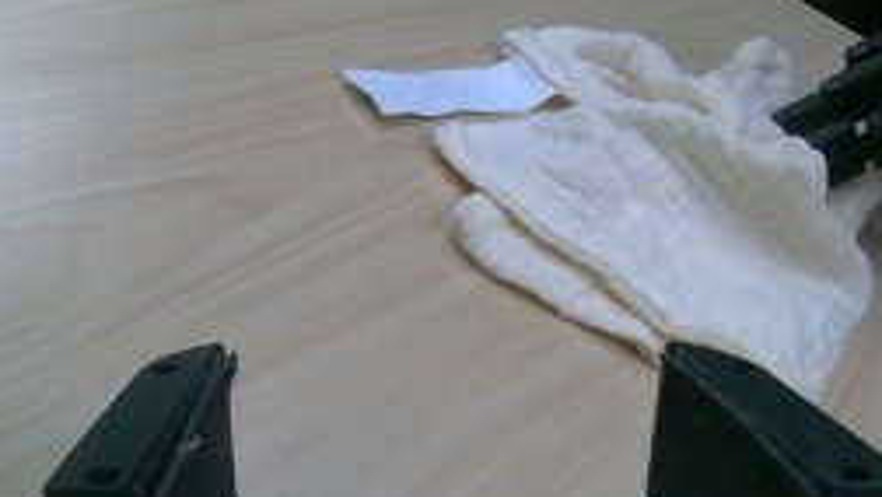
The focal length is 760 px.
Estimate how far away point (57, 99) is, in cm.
23.2
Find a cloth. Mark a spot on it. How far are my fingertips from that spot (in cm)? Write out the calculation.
Where the fingertips would meet: at (436, 400), depth ≈ 11.4 cm
Cloth: at (656, 215), depth ≈ 27.9 cm
Forward = object depth - fingertip depth = 27.9 - 11.4 = 16.5 cm
Right of the fingertips ≈ 9.5 cm
Down from the fingertips ≈ -5.7 cm
Distance = √(forward² + right² + down²) = √(16.5² + 9.5² + (-5.7)²) = 19.9 cm
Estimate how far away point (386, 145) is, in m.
0.267
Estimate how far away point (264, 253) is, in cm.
21.4
